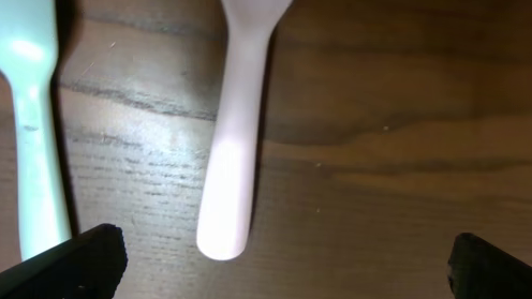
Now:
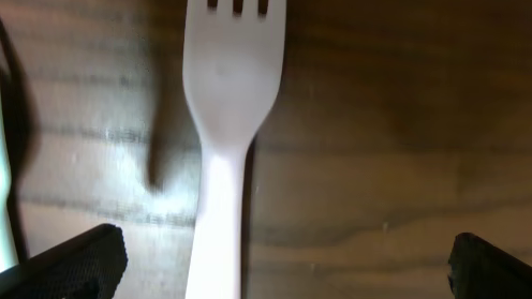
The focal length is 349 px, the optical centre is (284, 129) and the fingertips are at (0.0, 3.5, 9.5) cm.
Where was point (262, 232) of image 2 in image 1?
[275, 128]
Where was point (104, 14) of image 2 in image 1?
out of view
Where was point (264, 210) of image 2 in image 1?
[279, 105]
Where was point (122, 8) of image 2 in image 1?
out of view
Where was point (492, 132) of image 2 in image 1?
[489, 40]
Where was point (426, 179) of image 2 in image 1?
[426, 84]
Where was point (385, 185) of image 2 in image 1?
[389, 87]
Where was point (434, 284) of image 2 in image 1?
[426, 190]
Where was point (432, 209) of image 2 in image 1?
[430, 115]
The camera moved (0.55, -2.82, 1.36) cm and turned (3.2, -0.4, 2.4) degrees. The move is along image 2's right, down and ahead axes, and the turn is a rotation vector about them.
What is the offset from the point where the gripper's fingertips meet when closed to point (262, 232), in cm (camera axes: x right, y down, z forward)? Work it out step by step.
Same point in image 1: (275, 128)
Lens distortion: small
With the camera's turn undone = (275, 128) rotated by (-3.2, 0.4, -2.4) degrees = (278, 148)
Shift in y = 148 - 232 = -84 px
Pixels from centre = 148 - 129 = 19 px
Depth = (focal length × move down - pixels from centre × move ahead) / shift = (349 × (-2.82) - 19 × 1.36) / (-84) = (-984.18 - 25.84) / (-84) = -1010.02 / (-84) = 12.0 cm
Right of the camera = (x - centre x) × depth / focal length = (262 - 284) × 12.0 / 349 = -0.8 cm
Down from the camera = (y - centre y) × depth / focal length = (232 - 129) × 12.0 / 349 = 3.5 cm
From the fingertips = (right, down, depth) - fingertips = (-0.8, 3.5, 12.0) - (0.0, 3.5, 9.5) = (-0.8, 0.0, 2.5) cm
Between the fingers? no
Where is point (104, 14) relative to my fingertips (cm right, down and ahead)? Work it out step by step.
Same point in image 1: out of view, so can't triangulate
Estimated depth ≈ 8.9 cm
Right of the camera = (x - centre x) × depth / focal length = (104 - 284) × 8.9 / 349 = -4.6 cm
Down from the camera = (y - centre y) × depth / focal length = (14 - 129) × 8.9 / 349 = -2.9 cm
From the fingertips = (right, down, depth) - fingertips = (-4.6, -2.9, 8.9) - (0.0, 3.5, 9.5) = (-4.6, -6.4, -0.6) cm
Between the fingers? no
